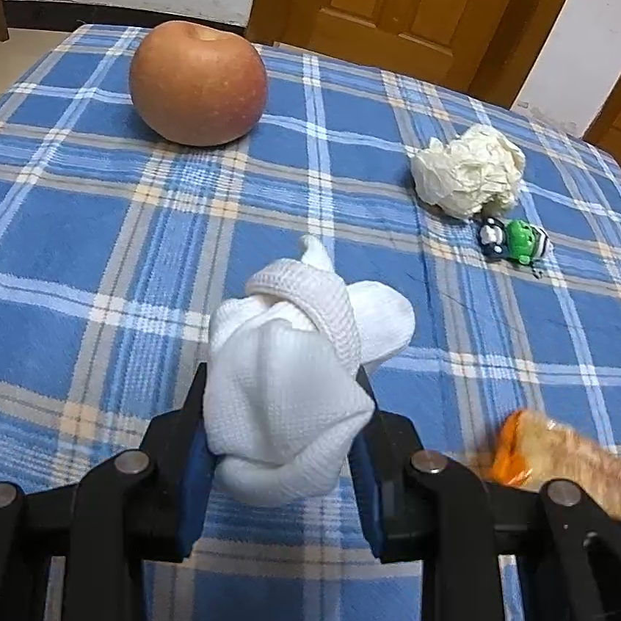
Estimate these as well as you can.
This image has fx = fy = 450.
Q: Which way, closer to the camera or farther from it, must the balled white cloth @ (292, 377) be carried to arrive at the apple?
1. farther 2. closer
A: 1.
Q: The apple is the destination. Which way should the balled white cloth @ (292, 377) be pushed: left or right?
1. right 2. left
A: 2.
Q: Choose farther or closer: relative to the camera, which way must the small green toy move to reach the balled white cloth @ (292, 377)?
1. farther 2. closer
A: 2.
